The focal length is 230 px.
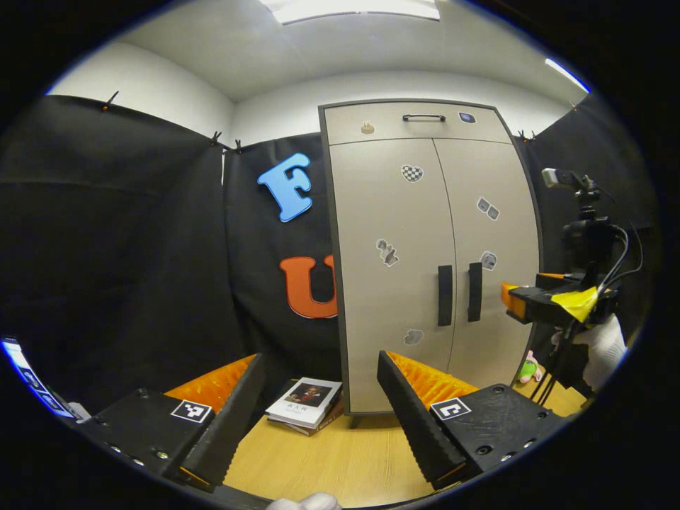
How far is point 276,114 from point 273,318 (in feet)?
5.14

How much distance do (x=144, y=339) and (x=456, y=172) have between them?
40.45 inches

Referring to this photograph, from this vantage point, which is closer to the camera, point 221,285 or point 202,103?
point 221,285

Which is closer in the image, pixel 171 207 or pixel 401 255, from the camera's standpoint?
pixel 401 255

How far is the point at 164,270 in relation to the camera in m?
0.60

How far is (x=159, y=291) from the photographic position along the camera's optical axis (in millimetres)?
570

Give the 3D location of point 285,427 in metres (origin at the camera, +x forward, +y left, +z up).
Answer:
(0.520, 0.164, -0.642)

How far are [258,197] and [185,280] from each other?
52.5 centimetres

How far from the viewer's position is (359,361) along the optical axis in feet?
1.54

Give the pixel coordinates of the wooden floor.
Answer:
[334, 460]

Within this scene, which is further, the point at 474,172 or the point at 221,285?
the point at 221,285

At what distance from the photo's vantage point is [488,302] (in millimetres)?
416

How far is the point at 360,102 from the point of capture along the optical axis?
458 mm

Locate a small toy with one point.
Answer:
[529, 368]

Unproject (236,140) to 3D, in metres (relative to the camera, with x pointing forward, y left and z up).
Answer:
(0.948, 0.525, 0.681)

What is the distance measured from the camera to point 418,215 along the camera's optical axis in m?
0.45

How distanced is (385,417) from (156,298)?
2.940 feet

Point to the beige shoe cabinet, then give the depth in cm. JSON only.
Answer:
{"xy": [427, 247], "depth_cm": 44.4}

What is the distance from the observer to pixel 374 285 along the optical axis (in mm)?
460

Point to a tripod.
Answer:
[586,233]

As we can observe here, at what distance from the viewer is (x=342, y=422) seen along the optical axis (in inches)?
22.32
